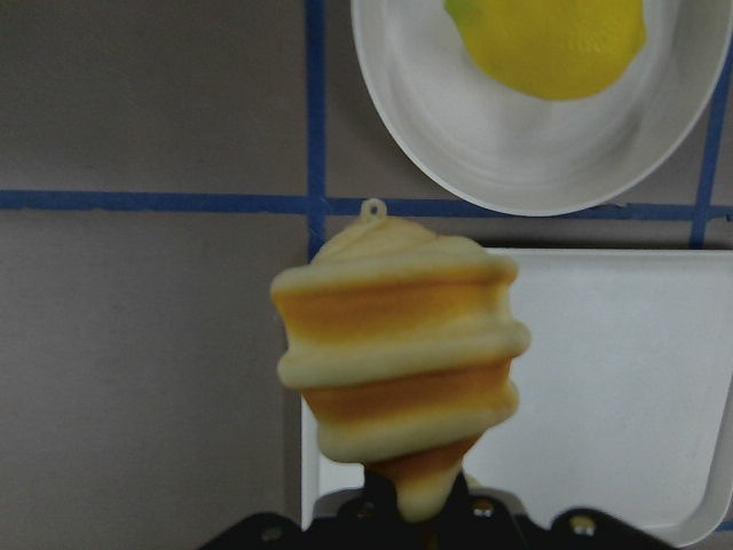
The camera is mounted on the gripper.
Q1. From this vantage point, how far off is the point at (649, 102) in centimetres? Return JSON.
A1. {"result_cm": 29.4}

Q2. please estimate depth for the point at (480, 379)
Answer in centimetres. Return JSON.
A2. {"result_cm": 12.2}

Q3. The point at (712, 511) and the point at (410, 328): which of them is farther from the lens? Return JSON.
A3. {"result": "point at (712, 511)"}

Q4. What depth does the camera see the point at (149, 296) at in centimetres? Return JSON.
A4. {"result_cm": 29.4}

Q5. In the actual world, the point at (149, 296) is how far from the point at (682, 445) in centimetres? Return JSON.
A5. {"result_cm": 36.3}

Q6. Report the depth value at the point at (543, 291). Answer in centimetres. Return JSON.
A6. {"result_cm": 32.3}

